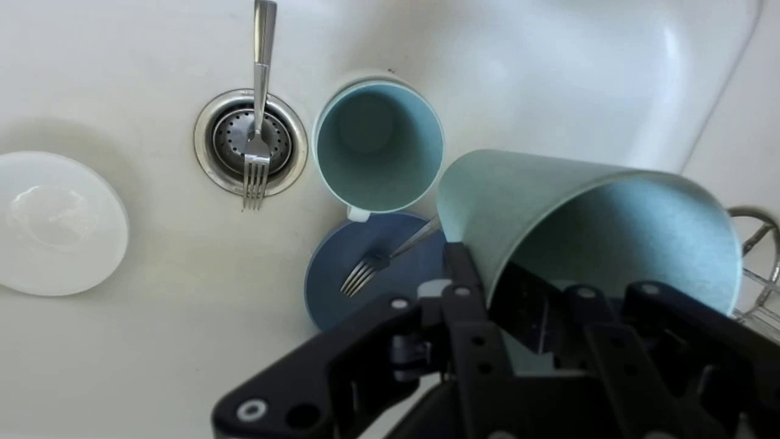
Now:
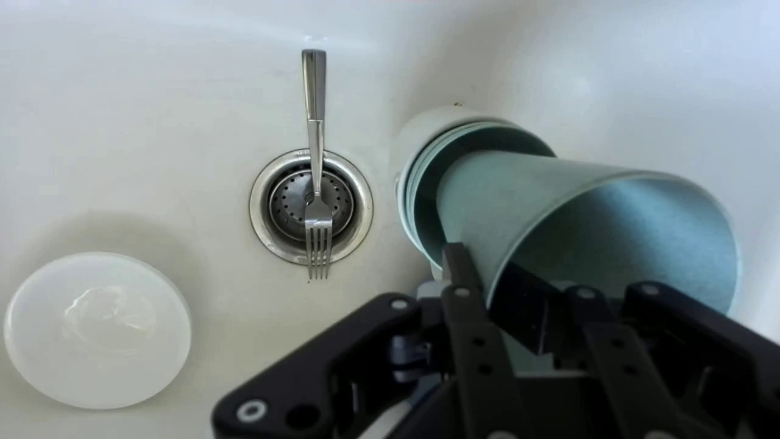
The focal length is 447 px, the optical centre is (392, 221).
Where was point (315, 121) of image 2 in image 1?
[262, 65]
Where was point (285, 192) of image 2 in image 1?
[230, 128]
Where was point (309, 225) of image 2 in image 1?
[248, 160]
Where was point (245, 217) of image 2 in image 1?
[189, 143]
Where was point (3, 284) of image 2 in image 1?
out of view
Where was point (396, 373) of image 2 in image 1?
on the gripper
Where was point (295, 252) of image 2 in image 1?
[233, 183]
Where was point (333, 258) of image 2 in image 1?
[266, 193]
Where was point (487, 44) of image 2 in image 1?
[422, 21]
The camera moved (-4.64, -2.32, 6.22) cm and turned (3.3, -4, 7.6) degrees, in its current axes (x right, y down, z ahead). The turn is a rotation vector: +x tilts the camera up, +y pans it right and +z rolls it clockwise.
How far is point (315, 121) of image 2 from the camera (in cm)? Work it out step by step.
In image 1: (262, 65)
Lens distortion: small
With the camera's turn undone = (262, 65) rotated by (-3.3, 4, -7.6) degrees = (280, 112)
Parallax in x = 280 - 315 = -35 px
Pixels from centre = 280 - 392 = -112 px
Depth = (focal length × move right - pixels from centre × move ahead) / parallax = (447 × (-4.64) - (-112) × 6.22) / (-35) = (-2074.08 - (-696.64)) / (-35) = -1377.44 / (-35) = 39.4 cm
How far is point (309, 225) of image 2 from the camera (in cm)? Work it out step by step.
In image 1: (248, 160)
Lens distortion: small
With the camera's turn undone = (248, 160) rotated by (-3.3, 4, -7.6) degrees = (277, 204)
Parallax in x = 277 - 309 = -32 px
Pixels from centre = 277 - 392 = -115 px
Depth = (focal length × move right - pixels from centre × move ahead) / parallax = (447 × (-4.64) - (-115) × 6.22) / (-32) = (-2074.08 - (-715.3)) / (-32) = -1358.78 / (-32) = 42.5 cm
